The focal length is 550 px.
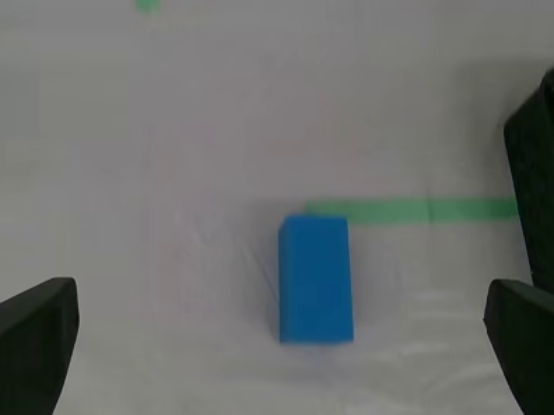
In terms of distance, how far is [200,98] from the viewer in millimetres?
413

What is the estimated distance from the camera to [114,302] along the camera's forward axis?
35.8 cm

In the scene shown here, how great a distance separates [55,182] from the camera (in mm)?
379

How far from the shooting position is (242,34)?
17.12 inches

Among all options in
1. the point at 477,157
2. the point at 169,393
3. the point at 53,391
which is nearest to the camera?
the point at 53,391

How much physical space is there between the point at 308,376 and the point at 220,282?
0.279ft

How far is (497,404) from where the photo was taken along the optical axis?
0.378 m

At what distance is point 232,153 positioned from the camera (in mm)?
403

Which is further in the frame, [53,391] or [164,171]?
[164,171]

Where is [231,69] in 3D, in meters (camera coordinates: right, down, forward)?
(-0.036, -0.107, 0.424)

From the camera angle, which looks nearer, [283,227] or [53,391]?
[53,391]

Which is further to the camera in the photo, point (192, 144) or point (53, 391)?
point (192, 144)

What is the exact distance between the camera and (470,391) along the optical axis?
37.9 centimetres

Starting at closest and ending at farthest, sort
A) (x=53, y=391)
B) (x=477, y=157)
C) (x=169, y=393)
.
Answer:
(x=53, y=391) → (x=169, y=393) → (x=477, y=157)

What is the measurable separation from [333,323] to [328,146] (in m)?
0.140

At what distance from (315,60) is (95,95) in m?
0.172

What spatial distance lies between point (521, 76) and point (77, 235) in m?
0.368

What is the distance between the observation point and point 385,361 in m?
0.376

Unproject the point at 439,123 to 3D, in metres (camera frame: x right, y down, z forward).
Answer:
(0.125, -0.065, 0.437)

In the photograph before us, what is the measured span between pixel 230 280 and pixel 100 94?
17.1cm

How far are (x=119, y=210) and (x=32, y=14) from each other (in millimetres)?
180

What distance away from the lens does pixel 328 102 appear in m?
0.427

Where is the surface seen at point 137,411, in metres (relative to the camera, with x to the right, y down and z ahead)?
(-0.088, 0.129, 0.339)
